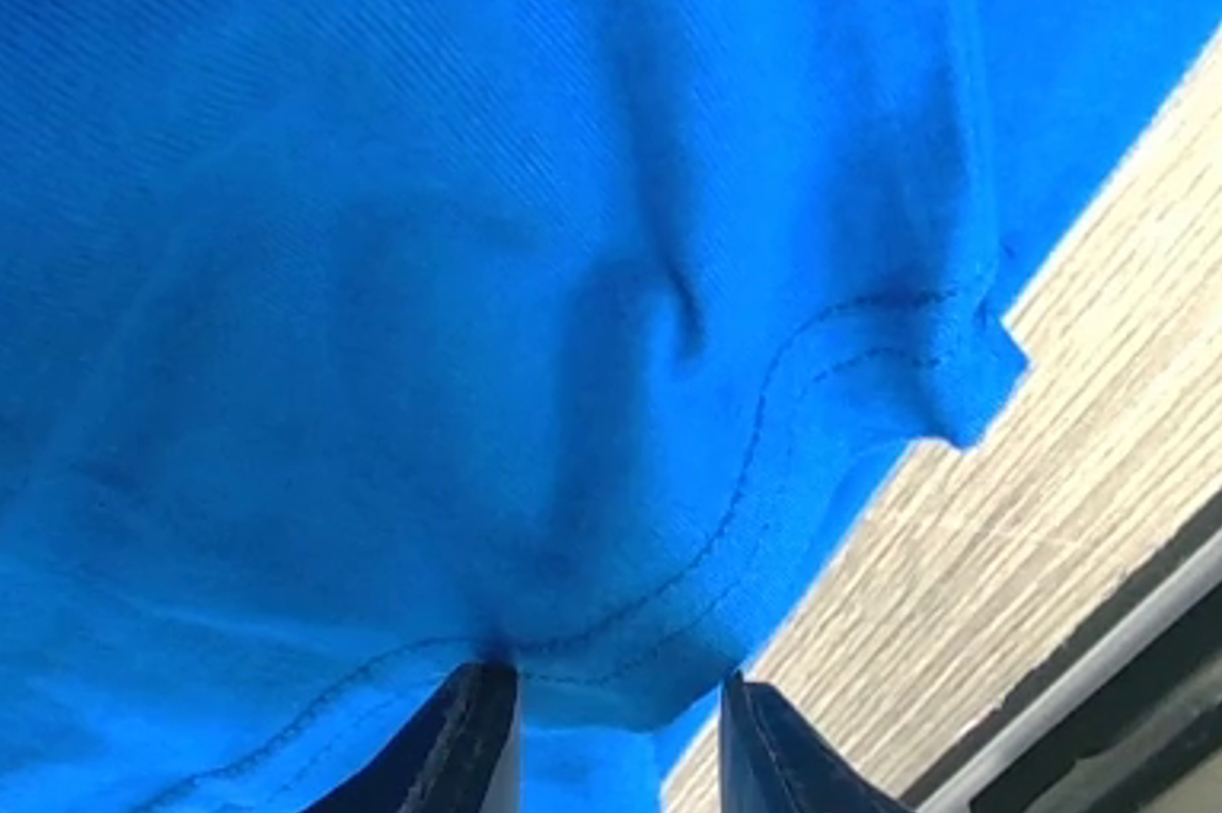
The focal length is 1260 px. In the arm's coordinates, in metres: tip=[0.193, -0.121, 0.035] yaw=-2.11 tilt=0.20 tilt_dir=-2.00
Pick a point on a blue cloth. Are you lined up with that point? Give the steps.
Blue cloth: pixel (253, 247)
Where the gripper would land: (606, 651)
Error right in the image ~ -0.028 m
Error up in the image ~ 0.061 m
Image right, in the arm's axes = (cos(yaw), sin(yaw)) = (cos(-2.11), sin(-2.11)) = (-0.513, -0.858)
Image up, in the arm's axes = (-sin(yaw), cos(yaw)) = (0.858, -0.513)
Move = error right * image right + error up * image up = -0.028 * (-0.513, -0.858) + 0.061 * (0.858, -0.513) = (0.067, -0.007) m
New position = tip + move = (0.193, -0.121) + (0.067, -0.007) = (0.260, -0.128) m
Distance to move = sqrt(0.067**2 + (-0.007)**2) = 0.067 m
Lined up (within 0.02 m)? 0.067 >= 0.02, so no
